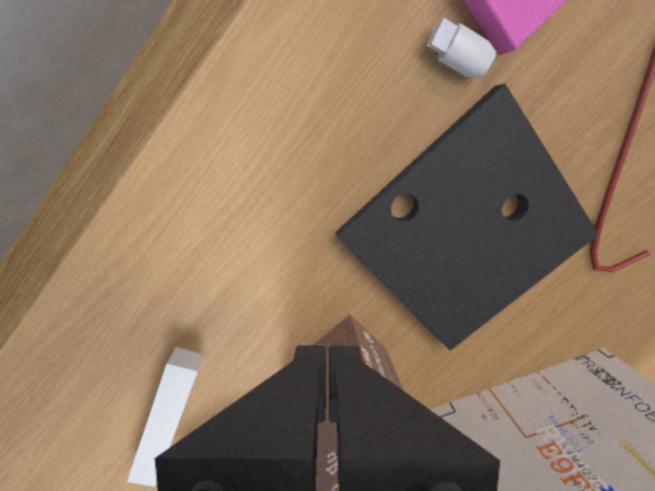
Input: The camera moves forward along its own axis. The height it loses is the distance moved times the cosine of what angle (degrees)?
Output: about 20°
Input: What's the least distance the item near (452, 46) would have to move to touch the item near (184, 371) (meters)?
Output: about 0.229 m
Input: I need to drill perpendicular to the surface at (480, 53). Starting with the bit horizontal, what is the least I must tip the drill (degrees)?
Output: about 88°
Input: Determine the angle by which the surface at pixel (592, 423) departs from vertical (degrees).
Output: about 0°
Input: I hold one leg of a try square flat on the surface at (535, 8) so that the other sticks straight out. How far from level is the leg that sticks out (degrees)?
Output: about 90°
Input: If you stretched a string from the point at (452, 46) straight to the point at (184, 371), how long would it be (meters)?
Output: about 0.238 m
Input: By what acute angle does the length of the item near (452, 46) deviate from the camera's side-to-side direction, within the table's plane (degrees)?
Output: about 25°
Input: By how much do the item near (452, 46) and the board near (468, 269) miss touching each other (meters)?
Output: about 0.011 m
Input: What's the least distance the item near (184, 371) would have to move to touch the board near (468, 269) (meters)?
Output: about 0.123 m
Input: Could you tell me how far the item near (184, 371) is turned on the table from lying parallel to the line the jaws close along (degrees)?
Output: about 67°
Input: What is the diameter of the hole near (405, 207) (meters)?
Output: about 0.017 m
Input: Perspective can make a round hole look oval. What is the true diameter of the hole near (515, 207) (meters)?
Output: about 0.017 m
